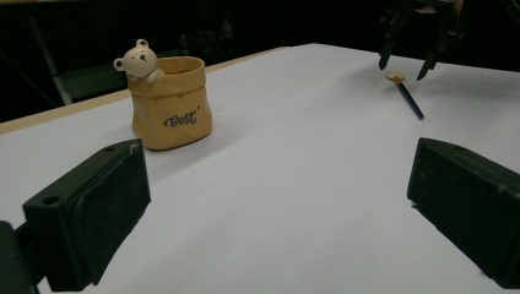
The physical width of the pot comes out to 69 millimeters.
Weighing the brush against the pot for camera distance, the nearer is the pot.
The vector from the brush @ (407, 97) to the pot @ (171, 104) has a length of 314 millimeters.
